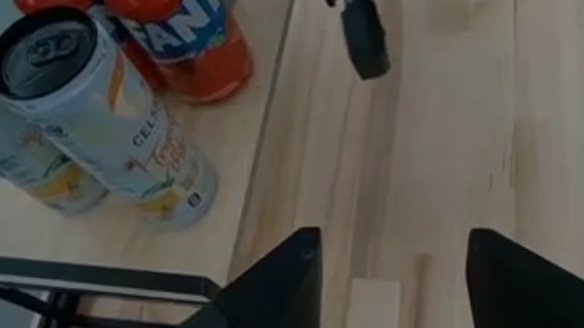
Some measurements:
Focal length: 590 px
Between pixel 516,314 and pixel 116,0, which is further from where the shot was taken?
Pixel 116,0

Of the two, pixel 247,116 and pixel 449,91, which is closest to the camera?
Pixel 247,116

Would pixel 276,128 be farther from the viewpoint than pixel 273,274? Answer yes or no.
Yes

